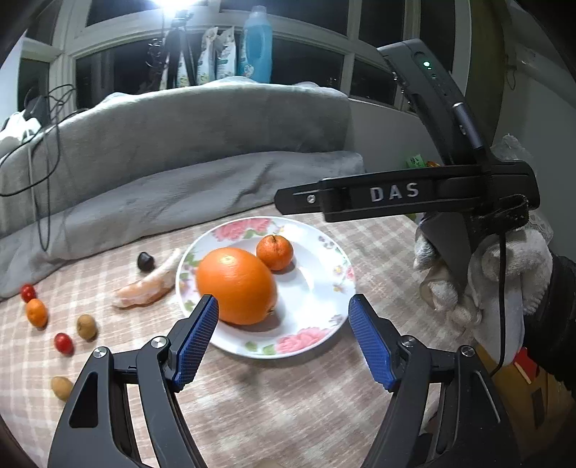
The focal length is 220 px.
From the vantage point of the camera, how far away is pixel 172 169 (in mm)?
294

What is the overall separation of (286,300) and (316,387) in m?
0.094

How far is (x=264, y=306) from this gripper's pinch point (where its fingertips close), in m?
0.045

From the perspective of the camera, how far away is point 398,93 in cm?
141.6

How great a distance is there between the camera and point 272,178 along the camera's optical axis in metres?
0.358

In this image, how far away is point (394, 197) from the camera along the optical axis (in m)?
0.084

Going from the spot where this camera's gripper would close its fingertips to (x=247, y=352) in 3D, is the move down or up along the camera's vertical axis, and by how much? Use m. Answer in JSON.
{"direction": "down", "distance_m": 0.050}

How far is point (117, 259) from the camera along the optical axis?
24.2cm

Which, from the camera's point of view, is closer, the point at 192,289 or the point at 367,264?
the point at 192,289

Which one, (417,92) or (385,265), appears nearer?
(417,92)

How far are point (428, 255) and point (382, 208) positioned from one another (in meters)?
0.073

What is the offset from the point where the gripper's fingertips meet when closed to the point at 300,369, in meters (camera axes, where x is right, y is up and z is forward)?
(0.014, -0.077, 0.036)

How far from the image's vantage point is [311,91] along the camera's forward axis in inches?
13.34

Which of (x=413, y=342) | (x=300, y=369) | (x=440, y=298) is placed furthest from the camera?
(x=300, y=369)

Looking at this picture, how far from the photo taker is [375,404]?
13.8 cm

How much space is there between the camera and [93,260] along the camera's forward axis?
0.231 m

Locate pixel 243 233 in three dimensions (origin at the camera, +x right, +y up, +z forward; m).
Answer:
(-0.049, 0.006, 0.268)

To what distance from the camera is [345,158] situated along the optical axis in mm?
420

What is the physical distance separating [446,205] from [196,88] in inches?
13.11

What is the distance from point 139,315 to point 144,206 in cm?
15.1

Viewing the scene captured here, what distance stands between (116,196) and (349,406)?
368 millimetres

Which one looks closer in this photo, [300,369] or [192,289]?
[300,369]

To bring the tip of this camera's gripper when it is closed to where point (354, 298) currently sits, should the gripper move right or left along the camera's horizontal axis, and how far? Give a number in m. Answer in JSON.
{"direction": "right", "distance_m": 0.038}

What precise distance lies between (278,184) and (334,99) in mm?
210

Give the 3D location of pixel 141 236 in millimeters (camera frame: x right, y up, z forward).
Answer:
(-206, 4, 273)

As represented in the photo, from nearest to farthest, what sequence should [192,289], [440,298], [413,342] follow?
[413,342], [440,298], [192,289]

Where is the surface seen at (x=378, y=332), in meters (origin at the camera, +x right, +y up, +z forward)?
(0.039, -0.039, 0.080)
